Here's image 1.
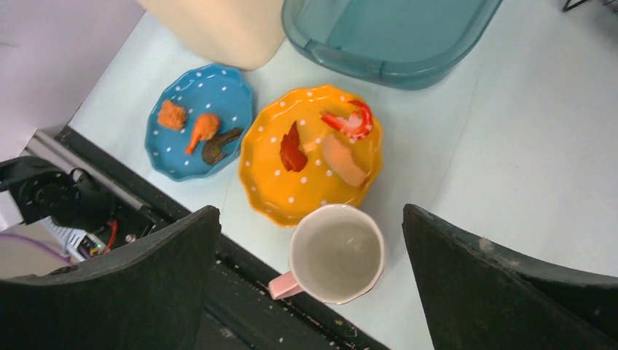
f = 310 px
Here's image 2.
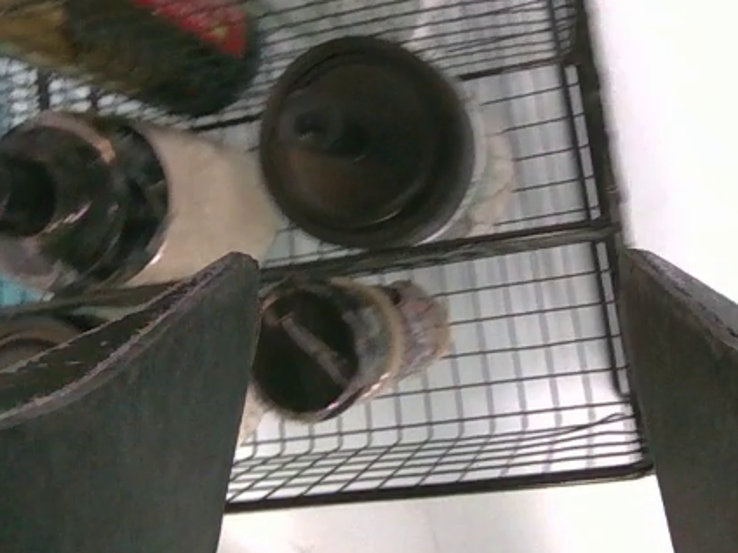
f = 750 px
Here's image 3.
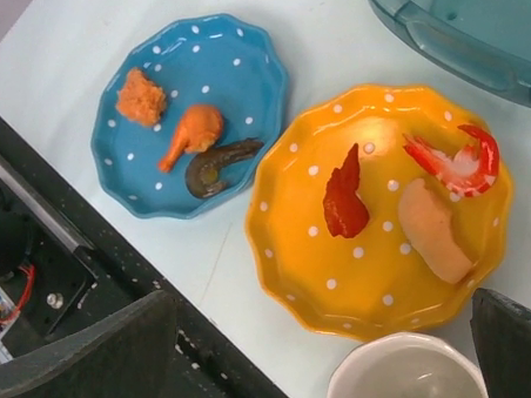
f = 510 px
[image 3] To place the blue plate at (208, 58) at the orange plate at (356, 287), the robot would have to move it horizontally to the right in the image.
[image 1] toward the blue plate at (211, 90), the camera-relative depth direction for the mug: farther
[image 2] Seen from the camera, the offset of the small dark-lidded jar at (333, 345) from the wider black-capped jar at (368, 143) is 1 cm left, 6 cm down and 0 cm forward.
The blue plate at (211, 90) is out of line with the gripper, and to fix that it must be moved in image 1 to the right.
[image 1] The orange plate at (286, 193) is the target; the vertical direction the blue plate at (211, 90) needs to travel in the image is down.
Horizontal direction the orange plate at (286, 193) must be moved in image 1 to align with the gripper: right.
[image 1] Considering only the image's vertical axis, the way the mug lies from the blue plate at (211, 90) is down.
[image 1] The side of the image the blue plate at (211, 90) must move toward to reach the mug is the right.
